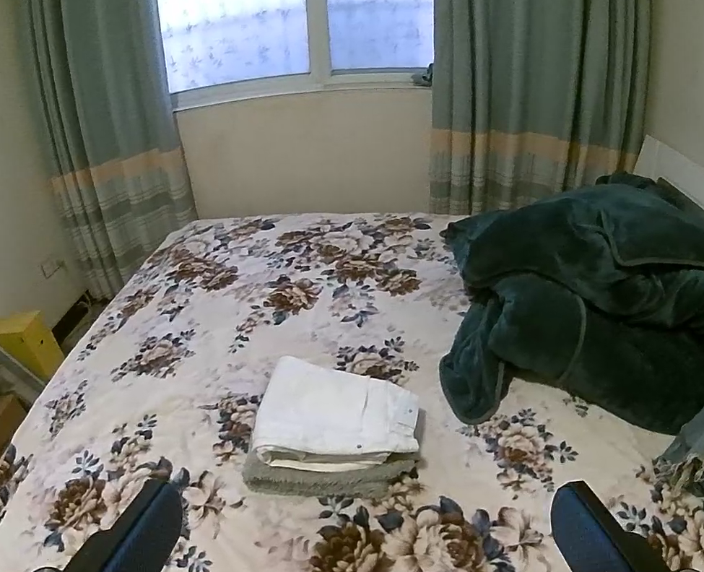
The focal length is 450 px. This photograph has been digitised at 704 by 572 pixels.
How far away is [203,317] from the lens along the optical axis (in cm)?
123.2

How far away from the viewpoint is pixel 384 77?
1757mm

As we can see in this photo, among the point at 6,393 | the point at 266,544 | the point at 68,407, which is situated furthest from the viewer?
the point at 6,393

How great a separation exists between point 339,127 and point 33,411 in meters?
1.560

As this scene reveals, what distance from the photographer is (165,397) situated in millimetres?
957

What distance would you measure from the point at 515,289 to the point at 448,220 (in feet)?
2.461

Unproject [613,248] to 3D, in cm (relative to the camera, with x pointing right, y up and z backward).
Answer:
(58.9, 10.6, -86.8)

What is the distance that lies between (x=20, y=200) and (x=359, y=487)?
2153mm

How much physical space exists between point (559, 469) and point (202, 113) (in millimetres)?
1936

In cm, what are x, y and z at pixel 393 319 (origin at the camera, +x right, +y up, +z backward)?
(11.2, -8.9, -116.0)

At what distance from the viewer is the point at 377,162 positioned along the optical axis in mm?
1860

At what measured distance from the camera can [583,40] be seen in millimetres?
1370

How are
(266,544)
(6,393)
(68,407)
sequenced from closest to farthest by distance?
1. (266,544)
2. (68,407)
3. (6,393)

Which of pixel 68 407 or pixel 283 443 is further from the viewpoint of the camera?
pixel 68 407

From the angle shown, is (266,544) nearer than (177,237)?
Yes

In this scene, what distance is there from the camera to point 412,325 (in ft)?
3.723

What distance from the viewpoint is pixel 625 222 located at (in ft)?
2.937

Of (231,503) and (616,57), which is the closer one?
(231,503)

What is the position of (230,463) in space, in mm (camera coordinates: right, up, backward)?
(-244, -343, -789)

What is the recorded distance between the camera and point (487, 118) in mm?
1611

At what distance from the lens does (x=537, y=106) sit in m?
1.572

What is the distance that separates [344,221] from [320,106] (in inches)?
21.57

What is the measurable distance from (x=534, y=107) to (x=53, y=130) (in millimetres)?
2209
